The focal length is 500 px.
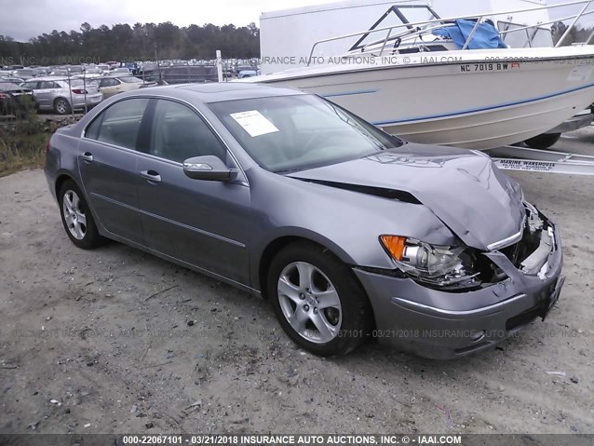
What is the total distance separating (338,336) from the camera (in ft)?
9.19

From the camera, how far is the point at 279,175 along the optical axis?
10.1 feet

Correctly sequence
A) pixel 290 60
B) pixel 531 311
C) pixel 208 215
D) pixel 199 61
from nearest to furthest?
pixel 531 311 < pixel 208 215 < pixel 290 60 < pixel 199 61

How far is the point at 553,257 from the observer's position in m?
3.05

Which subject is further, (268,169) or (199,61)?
(199,61)

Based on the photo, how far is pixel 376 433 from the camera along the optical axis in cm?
241

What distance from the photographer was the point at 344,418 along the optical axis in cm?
251

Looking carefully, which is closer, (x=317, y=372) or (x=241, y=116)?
(x=317, y=372)

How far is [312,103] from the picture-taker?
4.03 metres

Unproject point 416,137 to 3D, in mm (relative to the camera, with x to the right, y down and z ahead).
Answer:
(1648, -1180, 6845)

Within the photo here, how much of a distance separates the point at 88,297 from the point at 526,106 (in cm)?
528

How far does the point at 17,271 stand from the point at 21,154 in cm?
665

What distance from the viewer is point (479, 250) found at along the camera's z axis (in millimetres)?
2646

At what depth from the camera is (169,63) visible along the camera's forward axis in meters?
30.4

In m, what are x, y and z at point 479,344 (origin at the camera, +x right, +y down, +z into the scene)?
(0.96, 0.63, 2.59)

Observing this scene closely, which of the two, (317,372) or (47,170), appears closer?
(317,372)

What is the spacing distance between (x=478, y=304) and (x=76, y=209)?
12.3 ft

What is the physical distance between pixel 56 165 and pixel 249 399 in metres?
3.21

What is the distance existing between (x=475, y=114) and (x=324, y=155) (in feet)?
11.7

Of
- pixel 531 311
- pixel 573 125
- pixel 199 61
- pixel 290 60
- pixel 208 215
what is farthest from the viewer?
pixel 199 61

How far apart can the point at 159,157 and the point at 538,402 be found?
9.51 ft

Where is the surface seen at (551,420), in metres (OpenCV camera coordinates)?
(1.26, 0.98, 2.46)

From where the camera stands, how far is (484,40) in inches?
261
